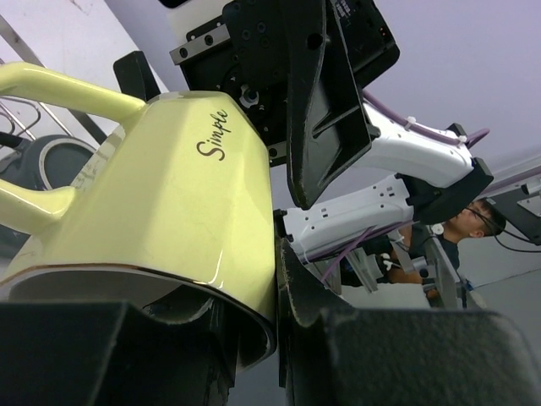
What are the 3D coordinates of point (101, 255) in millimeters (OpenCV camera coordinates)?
(-43, 12, 81)

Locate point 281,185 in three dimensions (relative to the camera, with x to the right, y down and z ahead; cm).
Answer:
(1.3, -5.0, 83.2)

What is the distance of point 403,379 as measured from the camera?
1.16 inches

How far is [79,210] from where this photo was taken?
94mm

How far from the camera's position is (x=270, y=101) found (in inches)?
8.16

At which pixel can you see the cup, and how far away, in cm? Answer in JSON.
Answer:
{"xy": [170, 194], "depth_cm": 9.8}

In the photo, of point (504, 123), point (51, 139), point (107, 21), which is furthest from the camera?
point (504, 123)

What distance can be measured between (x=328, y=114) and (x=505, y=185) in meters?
0.776

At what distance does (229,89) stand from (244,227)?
0.435 ft

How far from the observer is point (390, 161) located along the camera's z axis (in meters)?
0.380

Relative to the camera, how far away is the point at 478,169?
41.7 cm

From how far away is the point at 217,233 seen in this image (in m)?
0.098

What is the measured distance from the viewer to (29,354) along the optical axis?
31 mm

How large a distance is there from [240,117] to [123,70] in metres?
0.108

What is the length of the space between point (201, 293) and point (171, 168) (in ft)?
0.135

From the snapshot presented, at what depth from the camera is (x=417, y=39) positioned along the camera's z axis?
64.5cm

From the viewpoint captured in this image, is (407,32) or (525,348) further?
(407,32)

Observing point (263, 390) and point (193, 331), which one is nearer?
point (193, 331)
